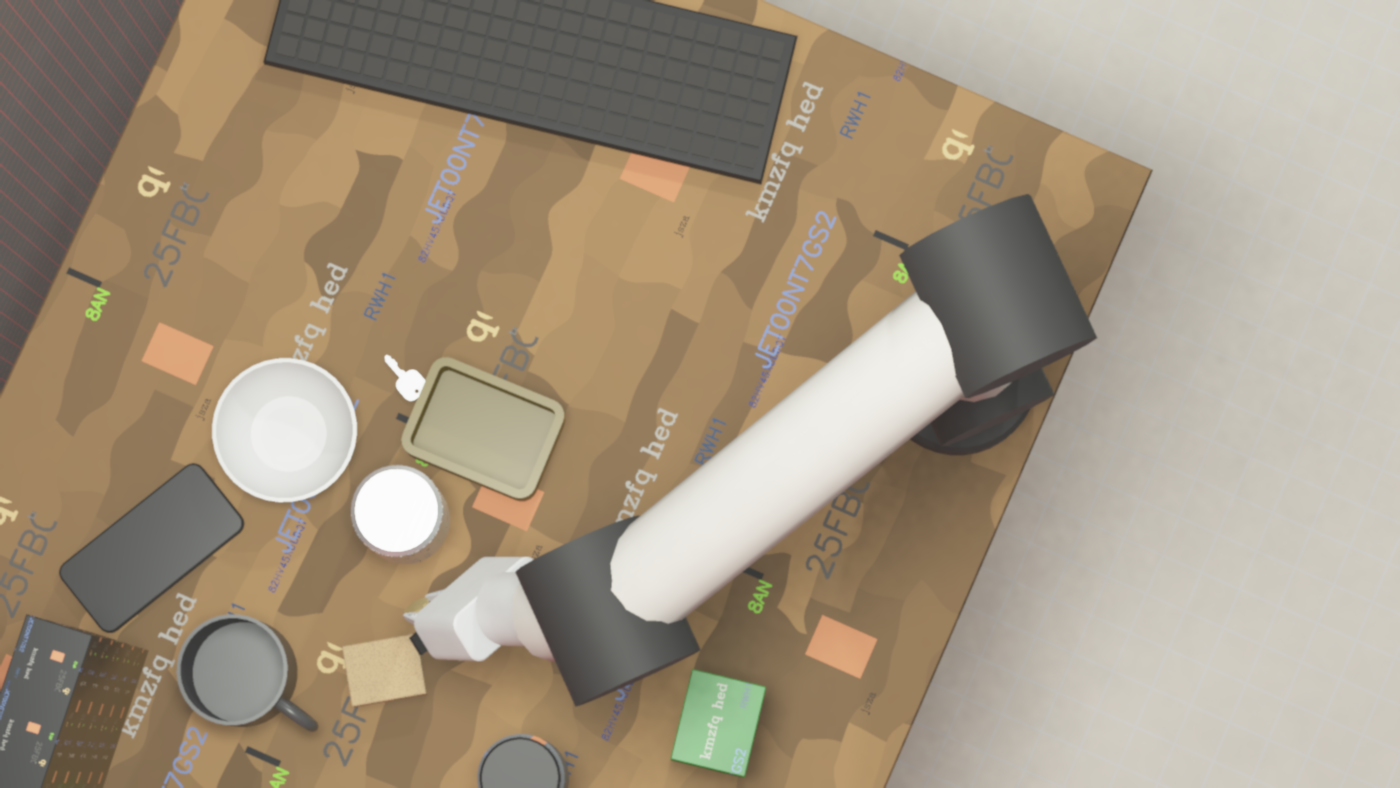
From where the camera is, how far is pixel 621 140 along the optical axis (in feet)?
10.103

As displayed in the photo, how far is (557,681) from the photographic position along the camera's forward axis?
304.4 cm

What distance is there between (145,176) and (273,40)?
15.8cm

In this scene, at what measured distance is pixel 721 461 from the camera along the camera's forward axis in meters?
2.601

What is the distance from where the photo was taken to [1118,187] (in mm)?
3092

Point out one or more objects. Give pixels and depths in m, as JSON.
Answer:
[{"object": "bowl", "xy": [284, 430], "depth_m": 3.061}, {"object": "box", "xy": [718, 723], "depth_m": 2.916}]

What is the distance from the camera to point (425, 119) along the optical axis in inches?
121.82

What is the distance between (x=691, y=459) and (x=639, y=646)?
452mm

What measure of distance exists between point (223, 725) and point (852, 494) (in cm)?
55.9

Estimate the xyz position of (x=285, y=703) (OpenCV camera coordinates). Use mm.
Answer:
(-337, 252, 2968)

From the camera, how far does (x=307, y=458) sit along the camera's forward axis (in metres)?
3.058

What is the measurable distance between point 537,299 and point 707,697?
38.7 cm

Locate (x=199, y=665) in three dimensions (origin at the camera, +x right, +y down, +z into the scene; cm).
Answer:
(-41.7, 22.6, 303.9)

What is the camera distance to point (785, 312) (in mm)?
3079

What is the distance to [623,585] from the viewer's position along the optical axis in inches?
103.62

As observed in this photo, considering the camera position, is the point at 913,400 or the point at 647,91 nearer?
the point at 913,400

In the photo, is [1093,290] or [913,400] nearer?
[913,400]

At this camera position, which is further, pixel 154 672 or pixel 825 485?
pixel 154 672
